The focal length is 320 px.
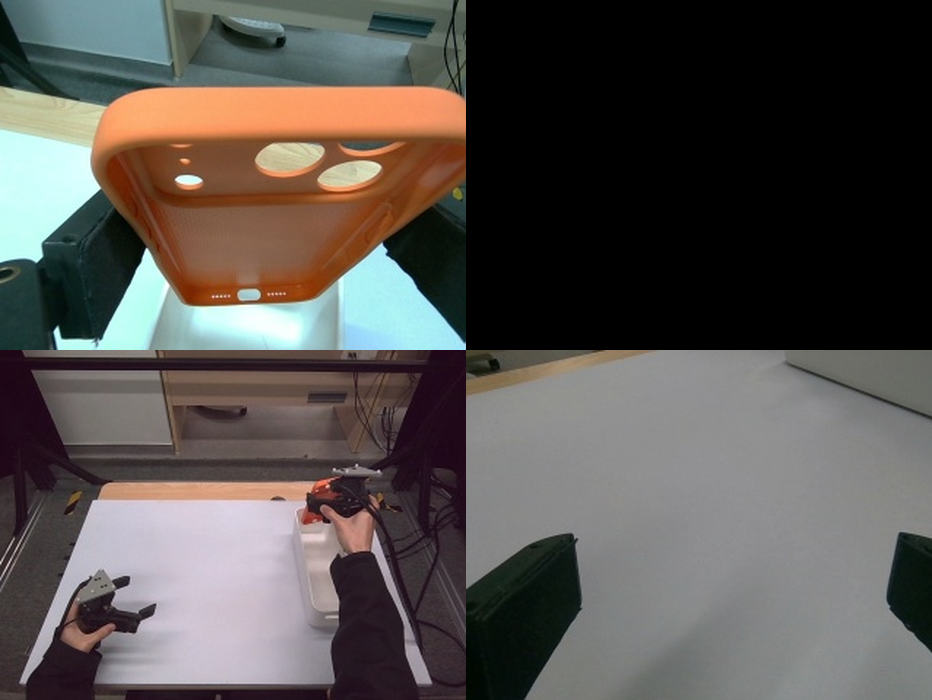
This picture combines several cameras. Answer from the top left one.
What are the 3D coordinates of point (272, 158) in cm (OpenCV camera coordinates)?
(4.7, -2.0, 37.2)

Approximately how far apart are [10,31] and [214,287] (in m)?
1.529

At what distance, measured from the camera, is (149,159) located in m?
0.065

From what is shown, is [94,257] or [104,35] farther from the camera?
[104,35]

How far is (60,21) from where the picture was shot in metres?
1.408

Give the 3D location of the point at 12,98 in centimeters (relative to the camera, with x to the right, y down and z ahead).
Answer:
(-31.6, -11.0, 45.5)

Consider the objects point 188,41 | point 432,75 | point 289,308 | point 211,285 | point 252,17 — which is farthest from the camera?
point 188,41

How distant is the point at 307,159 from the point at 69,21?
1464 mm

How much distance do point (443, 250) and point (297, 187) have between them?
0.037m

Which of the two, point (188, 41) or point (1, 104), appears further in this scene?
point (188, 41)

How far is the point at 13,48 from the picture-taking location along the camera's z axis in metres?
1.317

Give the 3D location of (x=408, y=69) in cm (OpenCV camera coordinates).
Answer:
(91.4, -54.9, 162.5)

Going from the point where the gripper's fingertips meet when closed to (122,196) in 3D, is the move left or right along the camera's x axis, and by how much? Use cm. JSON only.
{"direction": "left", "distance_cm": 3.3}

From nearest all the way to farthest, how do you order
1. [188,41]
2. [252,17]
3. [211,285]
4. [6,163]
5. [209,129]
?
[209,129], [211,285], [6,163], [252,17], [188,41]

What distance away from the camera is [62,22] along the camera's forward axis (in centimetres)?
141.1

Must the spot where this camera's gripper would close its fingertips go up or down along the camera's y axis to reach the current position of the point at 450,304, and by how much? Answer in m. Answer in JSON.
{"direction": "down", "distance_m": 0.024}

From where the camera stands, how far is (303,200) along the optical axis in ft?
0.264

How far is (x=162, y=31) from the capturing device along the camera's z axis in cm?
135.3

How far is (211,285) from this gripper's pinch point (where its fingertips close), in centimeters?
8.6

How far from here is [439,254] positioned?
75 millimetres

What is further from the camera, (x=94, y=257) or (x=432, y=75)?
(x=432, y=75)

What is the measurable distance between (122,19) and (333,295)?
57.68 inches

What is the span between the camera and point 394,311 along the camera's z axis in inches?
10.00

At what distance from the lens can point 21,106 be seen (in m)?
0.442

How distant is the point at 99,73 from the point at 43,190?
140.0 cm

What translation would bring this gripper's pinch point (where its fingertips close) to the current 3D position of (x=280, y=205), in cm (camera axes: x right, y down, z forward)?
(0.2, 0.1, -3.2)

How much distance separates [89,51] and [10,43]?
312 millimetres
